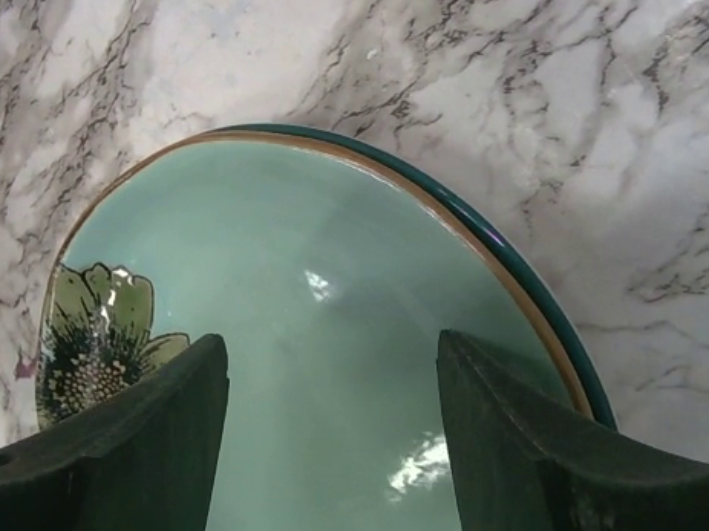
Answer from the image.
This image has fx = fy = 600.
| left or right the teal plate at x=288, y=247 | left |
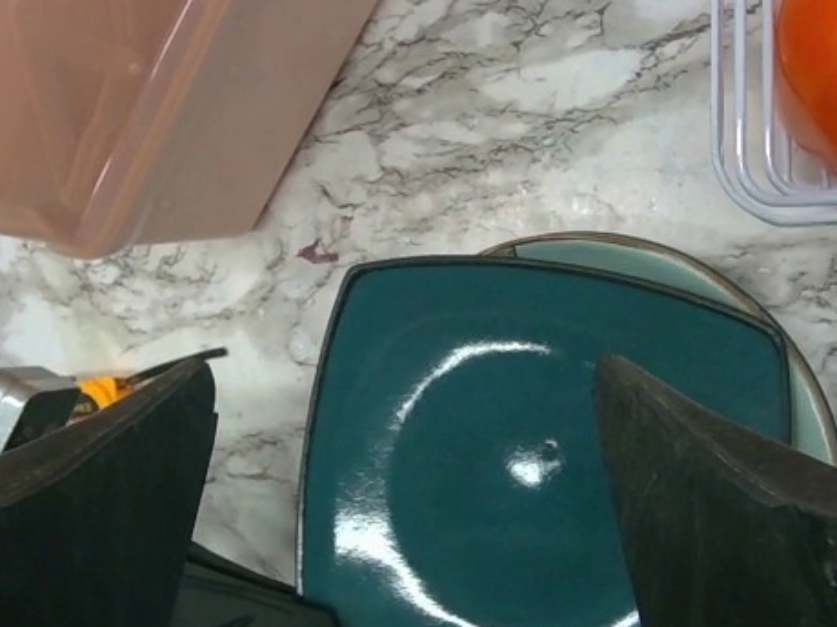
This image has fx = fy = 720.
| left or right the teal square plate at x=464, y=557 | right |
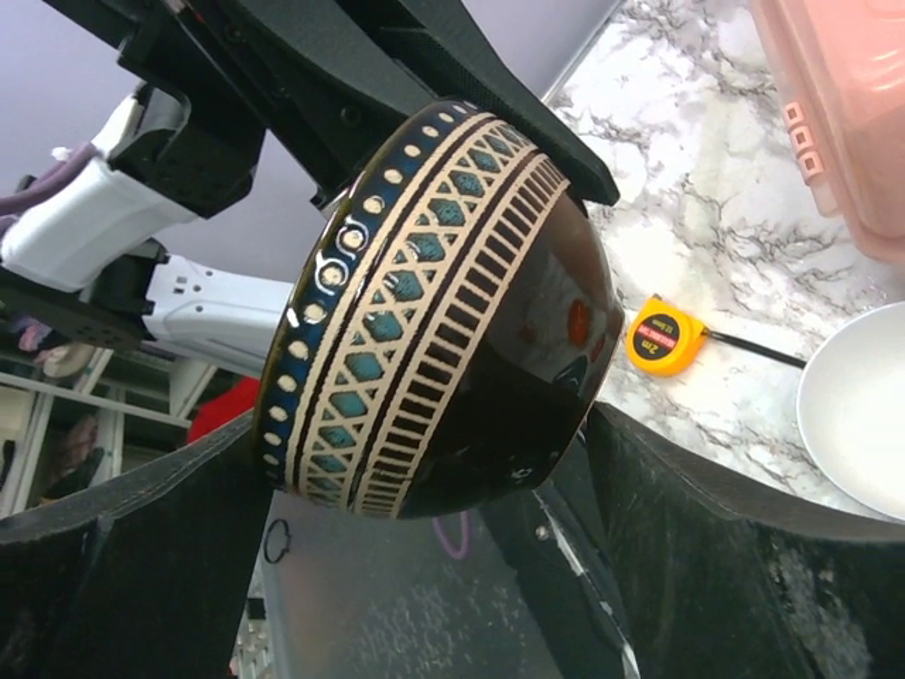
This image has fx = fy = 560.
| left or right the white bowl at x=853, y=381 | right |
